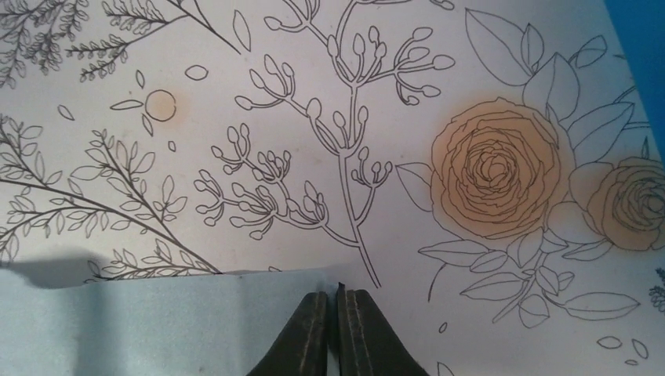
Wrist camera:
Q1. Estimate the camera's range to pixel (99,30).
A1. 94 millimeters

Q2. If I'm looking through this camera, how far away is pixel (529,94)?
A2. 92 millimeters

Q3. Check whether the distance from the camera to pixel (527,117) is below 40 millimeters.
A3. nope

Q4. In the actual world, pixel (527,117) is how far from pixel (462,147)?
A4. 20 millimeters

